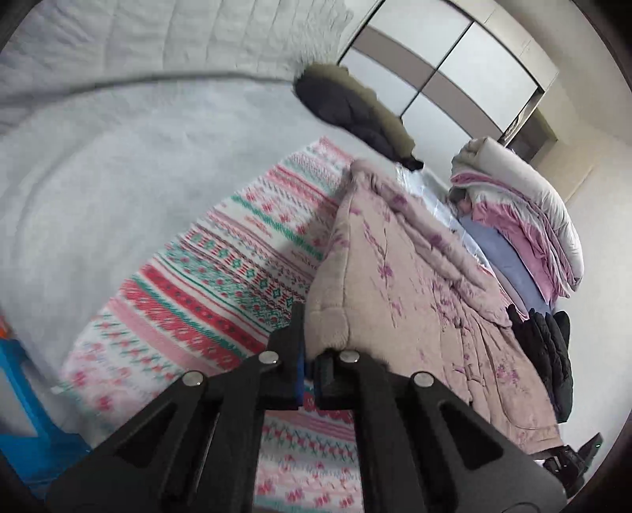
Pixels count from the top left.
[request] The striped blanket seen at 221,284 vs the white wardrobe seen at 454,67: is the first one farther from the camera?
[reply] no
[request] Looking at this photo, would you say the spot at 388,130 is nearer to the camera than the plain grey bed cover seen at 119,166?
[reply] no
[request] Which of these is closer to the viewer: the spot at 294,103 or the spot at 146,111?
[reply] The spot at 146,111 is nearer the lens.
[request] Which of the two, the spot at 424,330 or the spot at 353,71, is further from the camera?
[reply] Looks like the spot at 353,71.
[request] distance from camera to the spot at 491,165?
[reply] The camera is 69.7 cm from the spot at 491,165.
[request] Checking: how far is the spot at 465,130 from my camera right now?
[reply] Its depth is about 174.7 cm.
